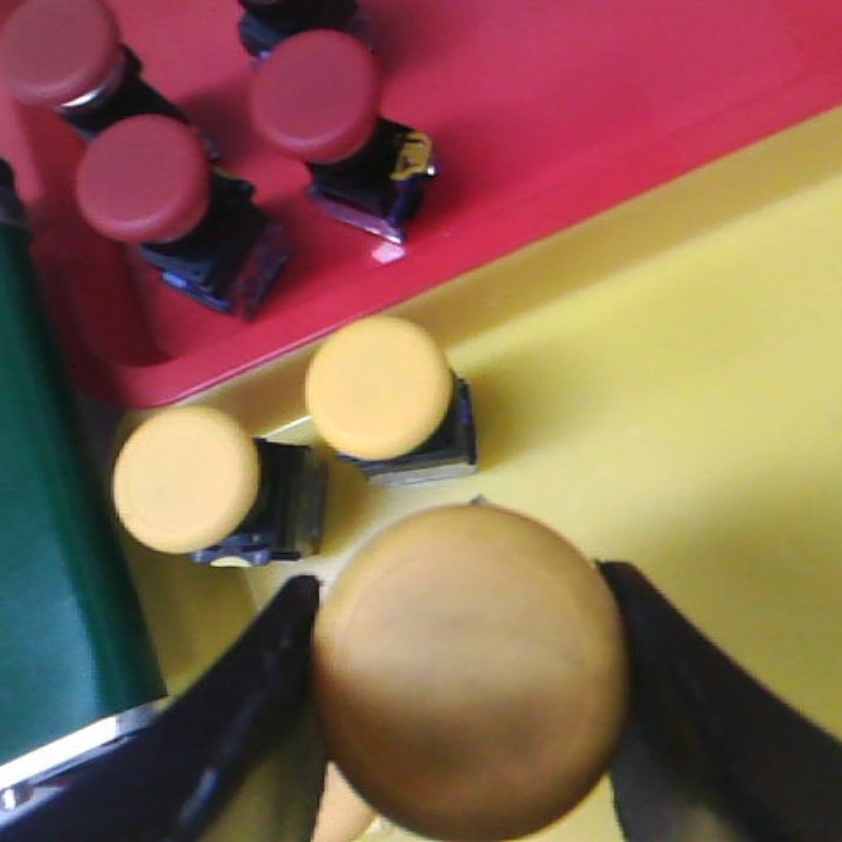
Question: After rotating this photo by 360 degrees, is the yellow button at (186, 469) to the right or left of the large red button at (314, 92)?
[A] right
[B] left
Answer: [B]

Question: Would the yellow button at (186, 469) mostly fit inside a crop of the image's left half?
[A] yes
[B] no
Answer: [A]

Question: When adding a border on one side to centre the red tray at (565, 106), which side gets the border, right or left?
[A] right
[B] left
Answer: [A]

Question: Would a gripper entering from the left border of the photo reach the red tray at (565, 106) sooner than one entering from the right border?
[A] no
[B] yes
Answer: [A]

